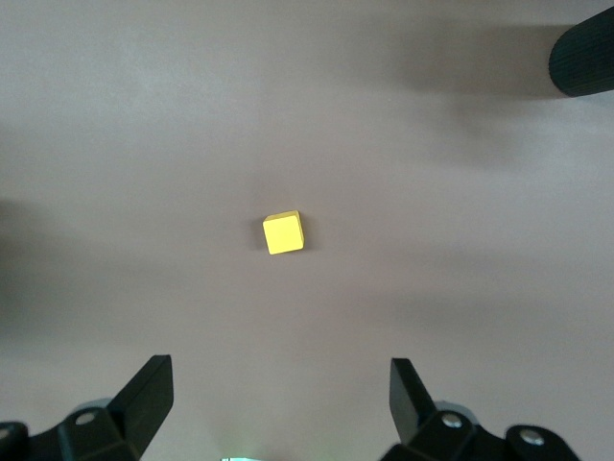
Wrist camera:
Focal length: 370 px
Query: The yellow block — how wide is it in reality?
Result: About 52 mm
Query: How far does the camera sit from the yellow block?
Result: About 524 mm
